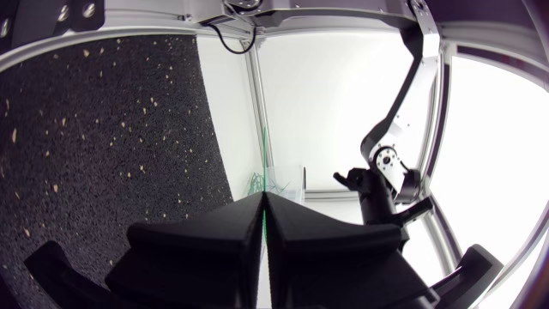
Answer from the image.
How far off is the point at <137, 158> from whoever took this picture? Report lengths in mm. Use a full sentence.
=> In camera coordinates, the point at <137, 158> has a depth of 193 millimetres.
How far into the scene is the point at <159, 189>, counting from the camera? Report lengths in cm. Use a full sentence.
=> Measured from the camera, the point at <159, 189> is 22.6 centimetres away.
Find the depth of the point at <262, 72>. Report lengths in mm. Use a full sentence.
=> From where the picture was taken, the point at <262, 72> is about 696 millimetres away.
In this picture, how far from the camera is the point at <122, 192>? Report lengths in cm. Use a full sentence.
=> From the lens, the point at <122, 192> is about 16.4 centimetres away.
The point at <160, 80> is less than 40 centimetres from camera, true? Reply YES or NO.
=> YES
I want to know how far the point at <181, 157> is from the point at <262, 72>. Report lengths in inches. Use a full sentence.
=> Measured point to point, the point at <181, 157> and the point at <262, 72> are 20.4 inches apart.
